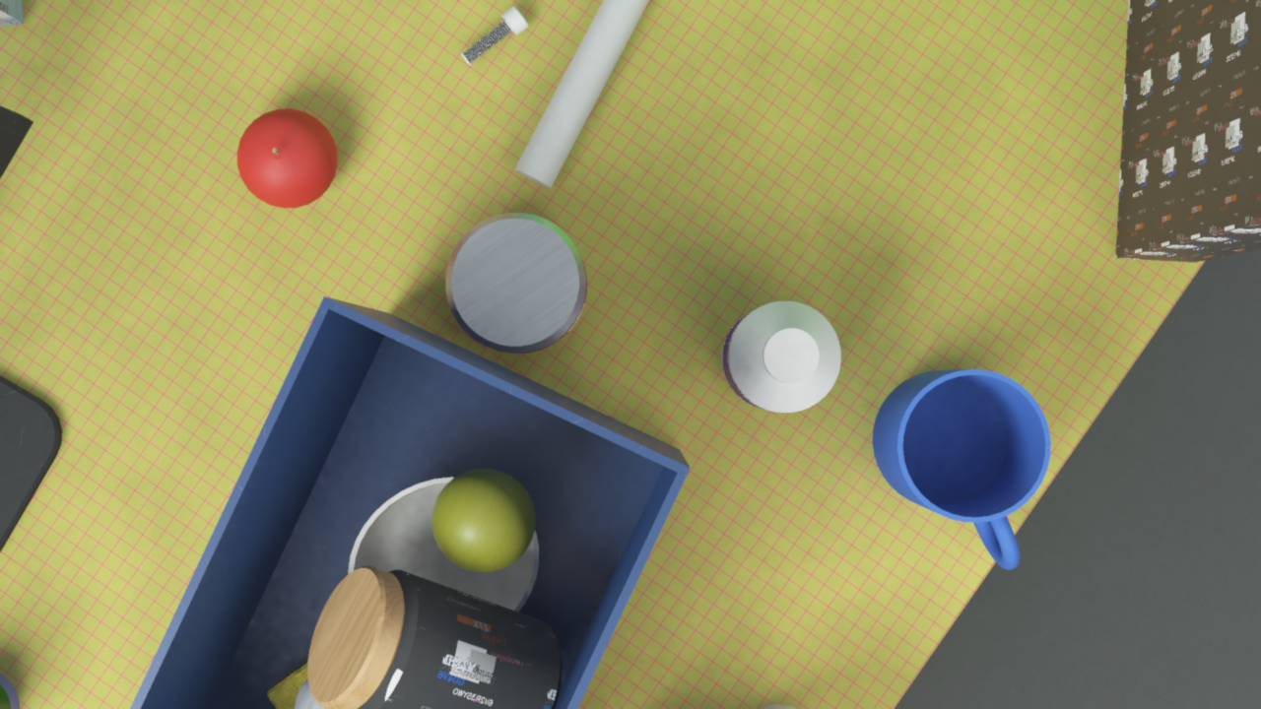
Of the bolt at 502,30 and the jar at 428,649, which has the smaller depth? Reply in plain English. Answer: The jar sits closer.
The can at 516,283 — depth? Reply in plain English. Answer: Roughly 104.6 centimeters.
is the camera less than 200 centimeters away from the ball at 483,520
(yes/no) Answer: Yes
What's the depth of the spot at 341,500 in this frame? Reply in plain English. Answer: 107.7 centimeters, roughly.
